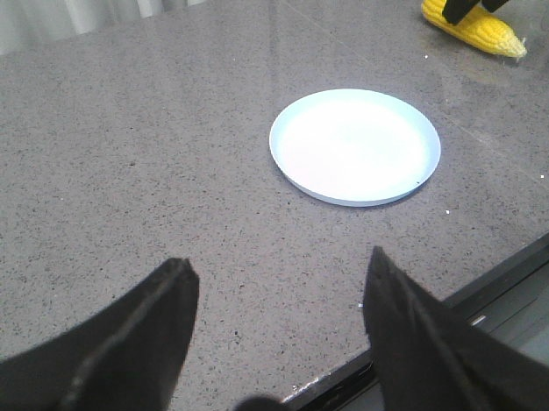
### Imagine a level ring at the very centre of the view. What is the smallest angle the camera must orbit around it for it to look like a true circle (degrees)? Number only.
41

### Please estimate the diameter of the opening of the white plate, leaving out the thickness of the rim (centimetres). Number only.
17

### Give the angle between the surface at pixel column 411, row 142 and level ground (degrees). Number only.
9

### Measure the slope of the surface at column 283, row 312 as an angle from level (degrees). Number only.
0

